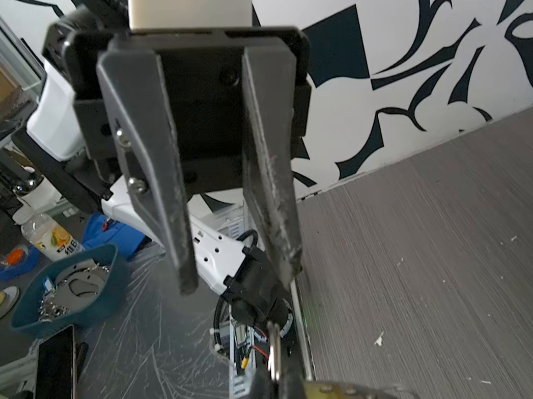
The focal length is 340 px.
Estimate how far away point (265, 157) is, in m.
0.114
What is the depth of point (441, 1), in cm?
60.6
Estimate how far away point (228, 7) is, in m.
0.138
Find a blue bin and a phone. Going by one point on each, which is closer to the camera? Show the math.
Blue bin: pixel (24, 323), depth ≈ 72.7 cm
Phone: pixel (55, 391), depth ≈ 59.9 cm
Compare the depths: 59.9 < 72.7
Closer: phone
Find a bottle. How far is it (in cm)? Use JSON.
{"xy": [45, 234], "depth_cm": 77.4}
